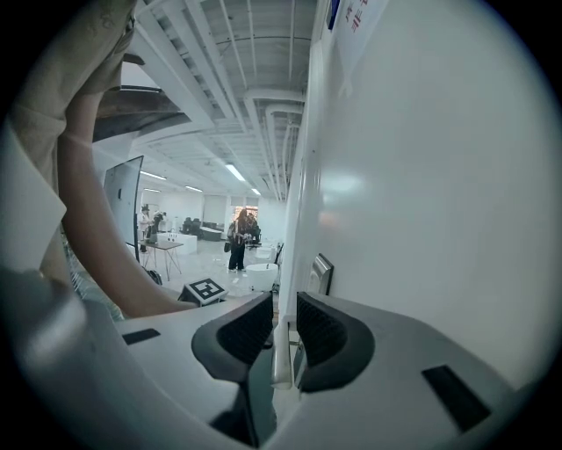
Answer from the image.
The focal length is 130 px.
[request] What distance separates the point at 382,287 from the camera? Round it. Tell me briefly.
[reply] About 8 cm from the camera.
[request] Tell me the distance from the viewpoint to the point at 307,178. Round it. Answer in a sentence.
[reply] That's 35 cm.
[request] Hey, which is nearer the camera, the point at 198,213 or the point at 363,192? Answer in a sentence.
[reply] The point at 363,192 is closer.
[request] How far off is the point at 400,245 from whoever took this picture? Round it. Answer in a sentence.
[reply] That's 7 cm.
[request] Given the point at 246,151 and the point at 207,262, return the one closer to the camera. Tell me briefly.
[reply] Looks like the point at 246,151.
